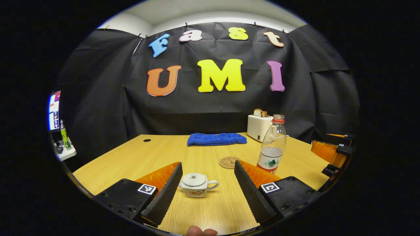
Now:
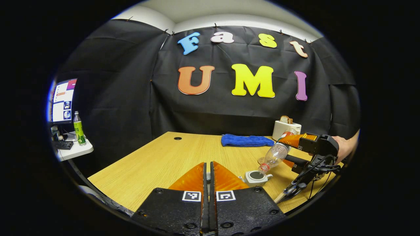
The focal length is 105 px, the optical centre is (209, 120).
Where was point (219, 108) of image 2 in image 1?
[185, 106]
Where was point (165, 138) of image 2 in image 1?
[136, 140]
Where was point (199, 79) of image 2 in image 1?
[166, 79]
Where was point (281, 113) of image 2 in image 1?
[254, 107]
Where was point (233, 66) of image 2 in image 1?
[198, 63]
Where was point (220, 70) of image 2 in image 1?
[187, 68]
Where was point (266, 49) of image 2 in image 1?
[235, 42]
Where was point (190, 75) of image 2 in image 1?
[157, 77]
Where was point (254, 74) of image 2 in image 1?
[221, 69]
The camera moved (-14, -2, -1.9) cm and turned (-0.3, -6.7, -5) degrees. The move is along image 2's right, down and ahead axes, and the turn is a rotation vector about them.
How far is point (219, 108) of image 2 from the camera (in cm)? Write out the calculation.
Match in image 1: (185, 106)
Lens distortion: small
With the camera's turn undone = (185, 106) rotated by (0.3, 6.7, 5) degrees = (199, 104)
Parallax in x = 199 - 219 = -20 px
Pixels from centre = 199 - 209 = -10 px
Depth = (focal length * move right - pixels from centre * move ahead) / parallax = (105 * (-14) - (-10) * (-1.9)) / (-20) = (-1470 - 19) / (-20) = -1489 / (-20) = 74.5 cm
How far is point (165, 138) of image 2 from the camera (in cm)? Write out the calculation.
Match in image 1: (136, 140)
Lens distortion: too large to triangulate
Depth by eye: about 63.3 cm
